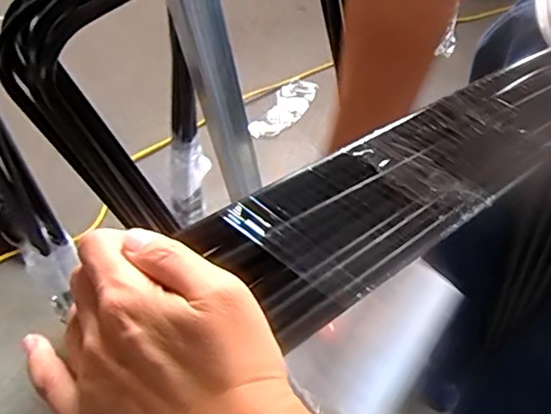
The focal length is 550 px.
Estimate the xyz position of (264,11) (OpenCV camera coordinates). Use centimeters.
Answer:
(-2.3, -59.5, 163.0)

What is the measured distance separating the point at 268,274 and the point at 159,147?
3.888 feet

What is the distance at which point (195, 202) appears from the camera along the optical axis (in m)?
1.221

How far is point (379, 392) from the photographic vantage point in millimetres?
350

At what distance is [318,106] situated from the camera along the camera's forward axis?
1442mm

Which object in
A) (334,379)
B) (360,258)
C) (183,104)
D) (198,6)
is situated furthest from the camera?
(183,104)

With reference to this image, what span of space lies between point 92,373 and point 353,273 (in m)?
0.113

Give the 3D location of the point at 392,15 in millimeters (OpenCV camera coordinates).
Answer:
(80, -129, 347)

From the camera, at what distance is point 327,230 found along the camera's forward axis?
27.9cm

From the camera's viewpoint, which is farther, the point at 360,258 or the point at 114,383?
the point at 360,258

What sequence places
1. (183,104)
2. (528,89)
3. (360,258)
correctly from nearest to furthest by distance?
1. (360,258)
2. (528,89)
3. (183,104)

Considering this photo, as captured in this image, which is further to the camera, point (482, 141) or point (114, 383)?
point (482, 141)

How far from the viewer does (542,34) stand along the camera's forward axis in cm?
36.7

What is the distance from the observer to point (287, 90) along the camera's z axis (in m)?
1.488

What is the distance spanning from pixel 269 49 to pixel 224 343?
1.612 metres

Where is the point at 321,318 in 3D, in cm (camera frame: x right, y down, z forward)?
(2.3, 4.9, 25.3)

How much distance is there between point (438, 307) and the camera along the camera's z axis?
34.6 cm

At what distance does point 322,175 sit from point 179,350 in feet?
0.368

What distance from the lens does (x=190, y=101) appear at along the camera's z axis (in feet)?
3.160

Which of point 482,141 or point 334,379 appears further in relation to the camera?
point 334,379

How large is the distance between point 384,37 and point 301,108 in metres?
1.115

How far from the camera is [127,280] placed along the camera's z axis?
9.19 inches

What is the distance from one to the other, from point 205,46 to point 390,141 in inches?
17.04
